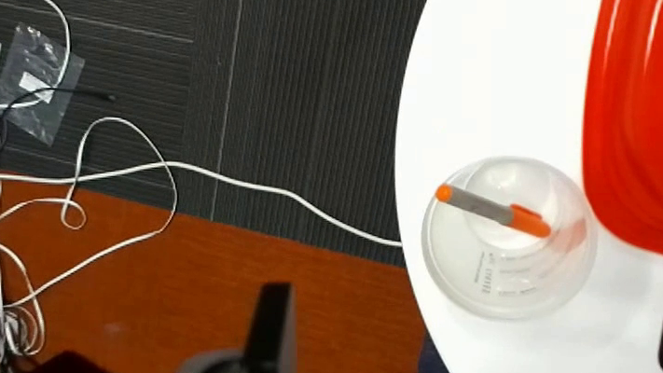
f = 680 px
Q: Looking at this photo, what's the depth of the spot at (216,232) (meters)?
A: about 1.356 m
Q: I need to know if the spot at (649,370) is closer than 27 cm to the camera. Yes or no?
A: no
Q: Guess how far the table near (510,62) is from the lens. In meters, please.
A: about 0.461 m
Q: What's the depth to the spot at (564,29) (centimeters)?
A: about 44.7 cm
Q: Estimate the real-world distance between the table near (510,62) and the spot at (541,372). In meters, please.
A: about 0.221 m
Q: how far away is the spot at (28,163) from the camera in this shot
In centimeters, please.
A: about 145.7 cm
